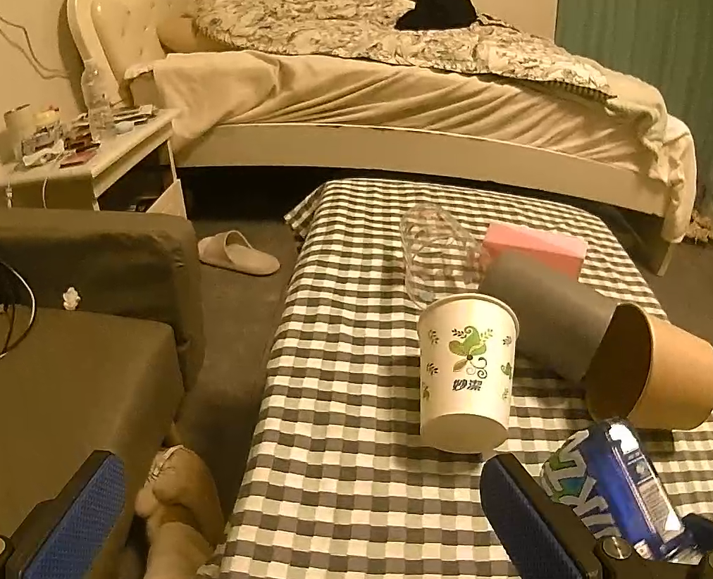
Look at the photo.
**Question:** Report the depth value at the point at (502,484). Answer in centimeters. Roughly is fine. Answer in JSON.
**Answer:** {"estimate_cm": 10}

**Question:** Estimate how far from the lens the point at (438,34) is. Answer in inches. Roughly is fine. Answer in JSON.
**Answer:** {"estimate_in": 51}

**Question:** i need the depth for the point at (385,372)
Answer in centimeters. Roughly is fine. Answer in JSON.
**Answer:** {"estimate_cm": 31}

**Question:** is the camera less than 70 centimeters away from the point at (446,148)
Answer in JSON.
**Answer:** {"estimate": false}

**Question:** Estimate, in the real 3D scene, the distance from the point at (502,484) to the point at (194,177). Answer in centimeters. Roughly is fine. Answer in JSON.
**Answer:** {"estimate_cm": 178}

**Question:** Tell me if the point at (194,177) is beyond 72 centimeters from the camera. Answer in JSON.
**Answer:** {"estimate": true}

